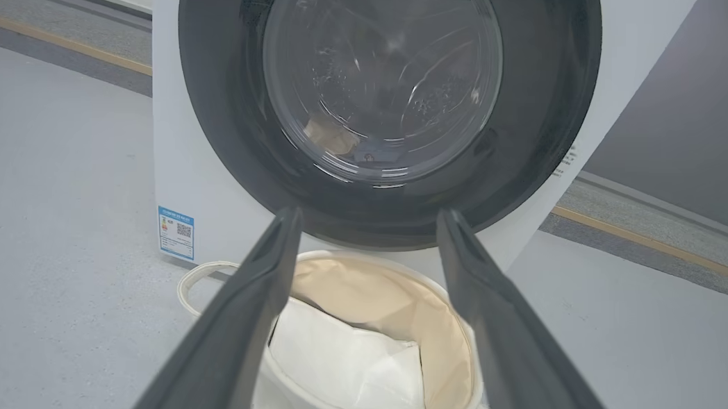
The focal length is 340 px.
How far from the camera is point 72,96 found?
1.122 metres

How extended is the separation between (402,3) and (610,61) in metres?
0.257

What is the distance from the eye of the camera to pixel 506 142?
0.413 metres

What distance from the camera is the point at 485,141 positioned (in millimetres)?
427

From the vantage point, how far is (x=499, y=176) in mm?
432

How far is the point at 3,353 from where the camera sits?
515mm

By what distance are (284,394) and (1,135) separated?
3.528ft

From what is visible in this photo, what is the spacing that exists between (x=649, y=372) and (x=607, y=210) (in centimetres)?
68.0

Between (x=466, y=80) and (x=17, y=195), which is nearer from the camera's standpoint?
(x=466, y=80)

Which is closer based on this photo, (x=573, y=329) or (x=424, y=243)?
(x=424, y=243)

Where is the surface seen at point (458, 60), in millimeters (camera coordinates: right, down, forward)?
(121, -184, 418)

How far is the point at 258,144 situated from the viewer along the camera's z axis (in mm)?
471

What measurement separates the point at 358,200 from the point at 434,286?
18.3cm

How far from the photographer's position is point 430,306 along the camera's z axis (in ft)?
1.864

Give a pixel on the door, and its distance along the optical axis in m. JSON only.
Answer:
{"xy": [535, 97], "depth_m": 0.376}

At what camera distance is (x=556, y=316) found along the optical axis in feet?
2.966

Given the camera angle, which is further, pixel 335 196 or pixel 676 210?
pixel 676 210

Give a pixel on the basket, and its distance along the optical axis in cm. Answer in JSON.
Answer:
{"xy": [455, 347], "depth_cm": 51.0}

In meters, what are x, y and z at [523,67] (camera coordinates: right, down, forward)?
(0.181, -0.156, 0.368)
